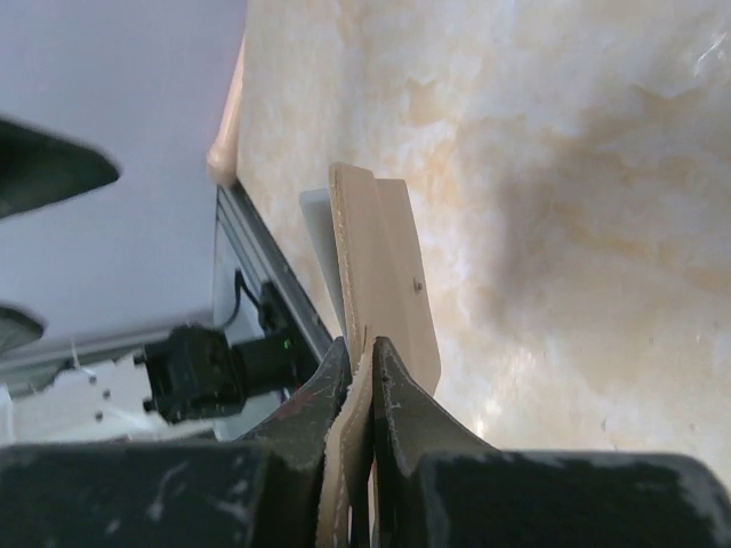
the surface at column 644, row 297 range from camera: 0.196 meters.
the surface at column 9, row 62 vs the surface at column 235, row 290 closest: The surface at column 9, row 62.
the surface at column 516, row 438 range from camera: 0.273 meters.
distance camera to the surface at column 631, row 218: 0.197 meters.
